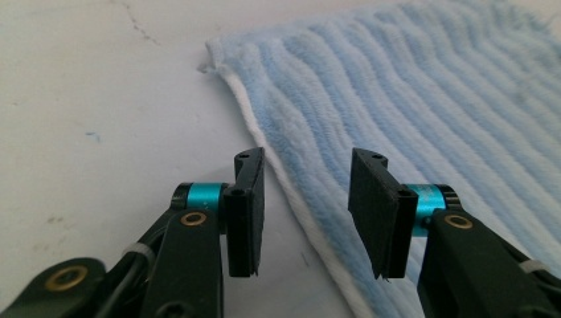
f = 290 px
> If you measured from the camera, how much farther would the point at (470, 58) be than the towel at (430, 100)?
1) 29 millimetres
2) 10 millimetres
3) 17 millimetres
1) 29 millimetres
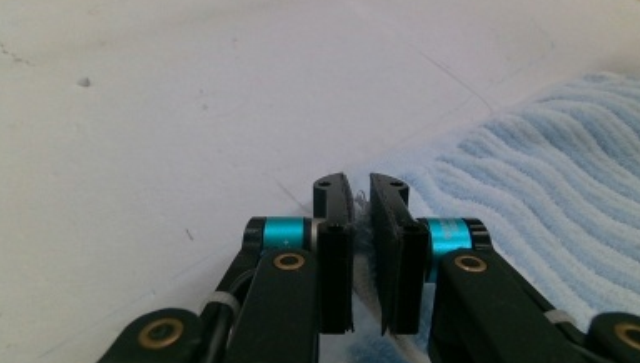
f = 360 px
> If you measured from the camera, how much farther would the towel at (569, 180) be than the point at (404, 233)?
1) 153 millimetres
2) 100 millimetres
2) 100 millimetres
